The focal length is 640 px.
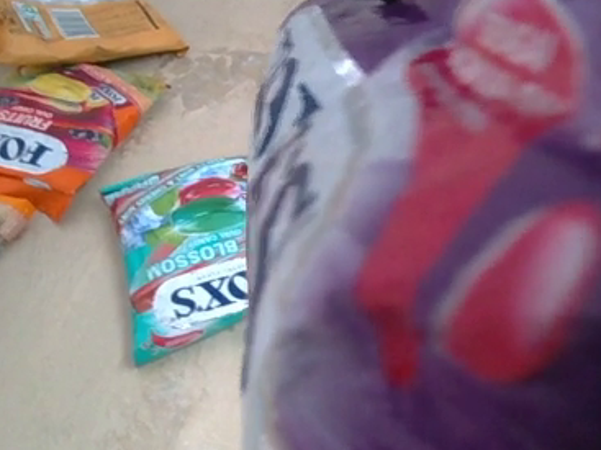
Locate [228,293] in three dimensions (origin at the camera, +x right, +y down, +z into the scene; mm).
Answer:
(-45, 44, 415)

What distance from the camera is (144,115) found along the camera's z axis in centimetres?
56.7

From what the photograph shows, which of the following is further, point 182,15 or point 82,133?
point 182,15

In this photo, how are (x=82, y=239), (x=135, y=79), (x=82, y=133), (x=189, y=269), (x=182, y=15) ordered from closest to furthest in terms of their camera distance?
(x=189, y=269), (x=82, y=239), (x=82, y=133), (x=135, y=79), (x=182, y=15)

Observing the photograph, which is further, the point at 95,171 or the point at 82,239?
the point at 95,171

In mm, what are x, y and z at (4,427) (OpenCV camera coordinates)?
(-172, 118, 387)

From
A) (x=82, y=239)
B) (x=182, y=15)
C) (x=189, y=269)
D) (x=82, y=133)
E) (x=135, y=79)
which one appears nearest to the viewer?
(x=189, y=269)

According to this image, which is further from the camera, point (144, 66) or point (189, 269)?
point (144, 66)

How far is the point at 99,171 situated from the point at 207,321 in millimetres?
184

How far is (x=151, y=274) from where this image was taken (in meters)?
0.42

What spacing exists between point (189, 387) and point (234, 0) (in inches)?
17.45

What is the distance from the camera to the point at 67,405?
1.300 ft

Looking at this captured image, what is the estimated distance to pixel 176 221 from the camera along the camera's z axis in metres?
0.44

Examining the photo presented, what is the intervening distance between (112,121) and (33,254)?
0.12 m

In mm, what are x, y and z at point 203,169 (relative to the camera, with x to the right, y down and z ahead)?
(-69, -40, 475)

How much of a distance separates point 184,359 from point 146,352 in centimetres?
2.5

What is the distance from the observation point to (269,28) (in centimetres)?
65.8

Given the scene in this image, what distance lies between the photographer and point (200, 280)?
418 mm

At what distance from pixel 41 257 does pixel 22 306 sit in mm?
41

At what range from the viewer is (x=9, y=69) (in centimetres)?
60.6

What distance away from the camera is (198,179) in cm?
46.7

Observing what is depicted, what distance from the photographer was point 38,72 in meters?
0.56

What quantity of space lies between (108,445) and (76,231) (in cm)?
16.9
